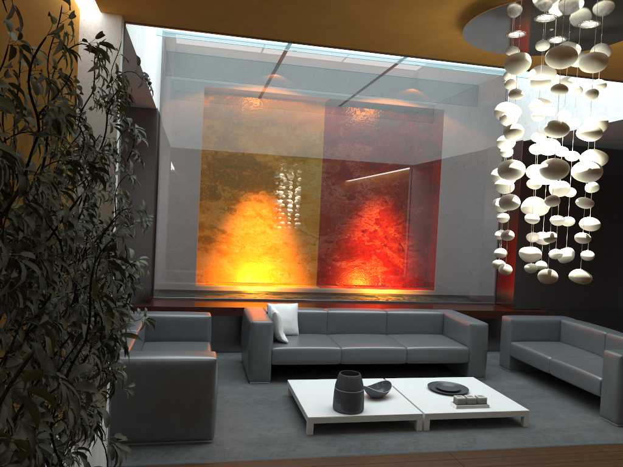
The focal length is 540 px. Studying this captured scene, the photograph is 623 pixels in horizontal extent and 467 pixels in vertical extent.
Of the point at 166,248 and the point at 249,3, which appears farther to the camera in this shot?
the point at 166,248

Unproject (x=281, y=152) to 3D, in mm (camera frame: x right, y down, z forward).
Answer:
(-412, -1112, 7385)

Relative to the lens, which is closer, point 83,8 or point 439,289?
point 83,8

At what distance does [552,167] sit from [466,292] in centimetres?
546

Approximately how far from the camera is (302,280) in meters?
7.52

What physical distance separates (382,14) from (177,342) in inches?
154

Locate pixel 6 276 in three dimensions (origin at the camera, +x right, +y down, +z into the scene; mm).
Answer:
(-806, 115, 1428)

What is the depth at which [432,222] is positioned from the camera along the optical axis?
25.9 feet

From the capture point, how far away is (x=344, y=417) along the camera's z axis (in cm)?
444

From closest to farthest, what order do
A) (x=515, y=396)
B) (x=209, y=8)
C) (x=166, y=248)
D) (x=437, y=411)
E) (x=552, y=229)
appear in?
(x=209, y=8), (x=437, y=411), (x=515, y=396), (x=166, y=248), (x=552, y=229)

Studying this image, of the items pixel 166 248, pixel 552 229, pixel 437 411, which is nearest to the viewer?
pixel 437 411

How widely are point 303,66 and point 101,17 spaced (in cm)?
427

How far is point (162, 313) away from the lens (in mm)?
5762

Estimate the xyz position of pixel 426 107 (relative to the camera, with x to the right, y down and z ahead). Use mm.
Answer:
(1668, -1826, 7805)

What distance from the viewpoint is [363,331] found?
259 inches

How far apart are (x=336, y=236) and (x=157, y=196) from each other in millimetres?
2472

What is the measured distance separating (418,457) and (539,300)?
454 centimetres

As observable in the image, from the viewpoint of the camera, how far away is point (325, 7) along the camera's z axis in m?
3.16

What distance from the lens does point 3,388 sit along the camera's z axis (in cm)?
104

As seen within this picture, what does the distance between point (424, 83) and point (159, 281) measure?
464 cm

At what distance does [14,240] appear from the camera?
159 centimetres

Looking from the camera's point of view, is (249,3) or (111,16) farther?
(111,16)

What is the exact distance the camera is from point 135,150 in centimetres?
335
